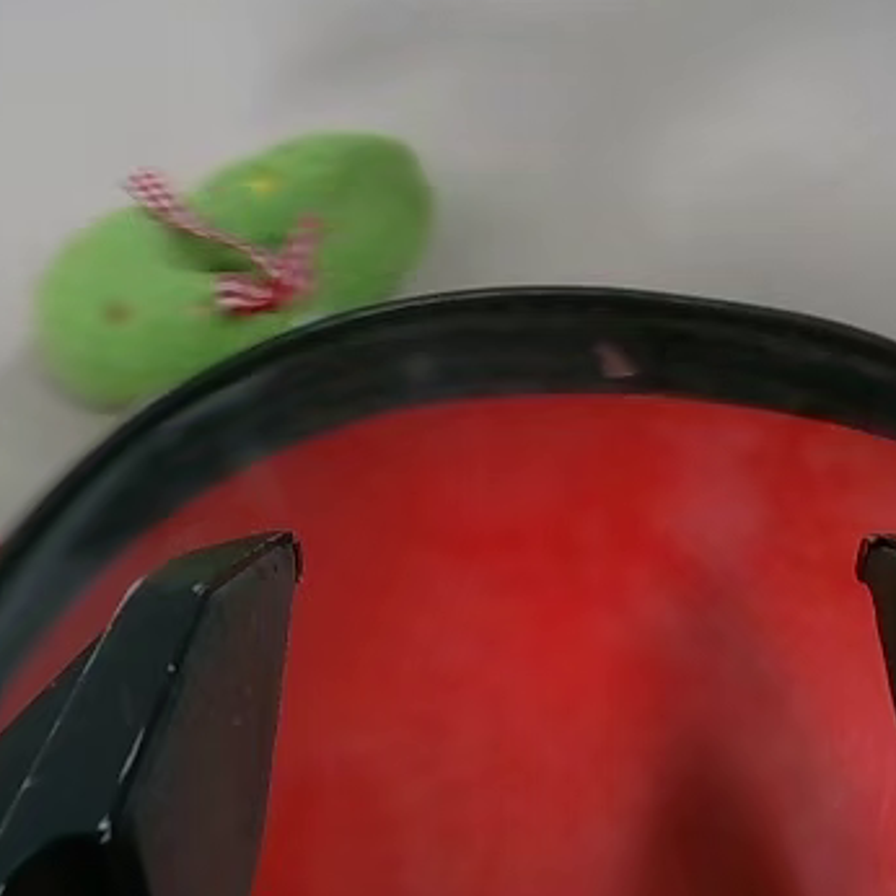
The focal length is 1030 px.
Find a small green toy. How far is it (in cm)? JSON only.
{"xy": [151, 296], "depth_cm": 19.2}
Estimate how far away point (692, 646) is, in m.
0.131
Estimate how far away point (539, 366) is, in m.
0.163
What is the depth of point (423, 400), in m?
0.162
